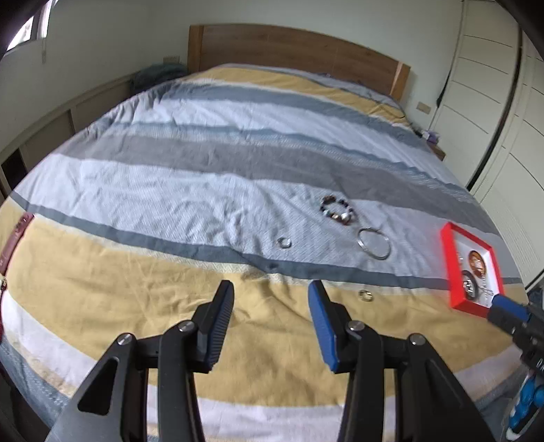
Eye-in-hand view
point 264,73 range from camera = 114 cm.
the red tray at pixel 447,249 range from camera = 34 cm.
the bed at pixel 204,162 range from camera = 43 cm.
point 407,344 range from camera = 6 cm.
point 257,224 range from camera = 32 cm.
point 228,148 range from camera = 49 cm.
